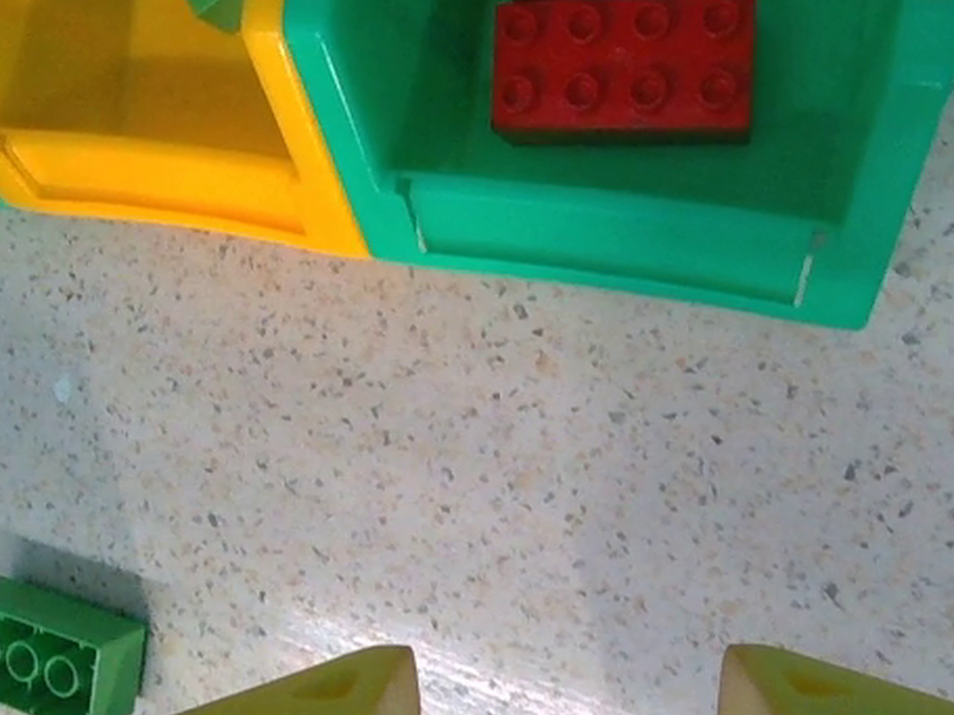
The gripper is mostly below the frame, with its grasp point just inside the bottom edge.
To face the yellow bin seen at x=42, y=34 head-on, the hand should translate 0.145 metres left and 0.059 metres up.
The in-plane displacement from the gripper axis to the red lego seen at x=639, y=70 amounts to 0.018 metres right and 0.053 metres up.
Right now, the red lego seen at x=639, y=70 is 0.151 metres from the gripper tips.
